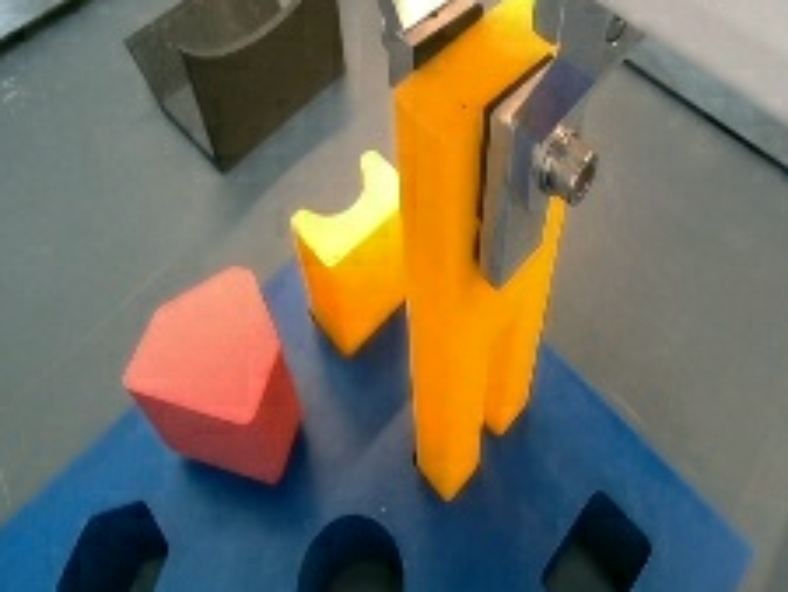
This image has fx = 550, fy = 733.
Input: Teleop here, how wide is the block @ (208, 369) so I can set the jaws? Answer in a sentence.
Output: To fit around the block @ (208, 369), the fingers should spread 53 millimeters.
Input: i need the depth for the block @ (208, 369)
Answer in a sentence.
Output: In camera coordinates, the block @ (208, 369) has a depth of 198 millimeters.
